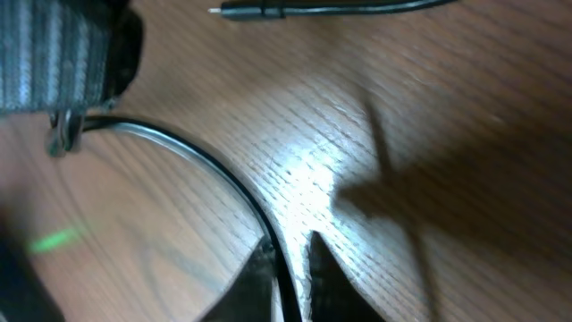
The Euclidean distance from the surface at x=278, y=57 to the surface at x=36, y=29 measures 82 millimetres.
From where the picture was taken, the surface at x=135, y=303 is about 198 millimetres away.
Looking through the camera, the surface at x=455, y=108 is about 88 millimetres away.
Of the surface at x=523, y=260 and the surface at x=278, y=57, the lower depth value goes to the surface at x=523, y=260.
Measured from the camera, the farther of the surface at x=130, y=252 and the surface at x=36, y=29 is the surface at x=130, y=252.
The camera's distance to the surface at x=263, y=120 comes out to 122 millimetres.
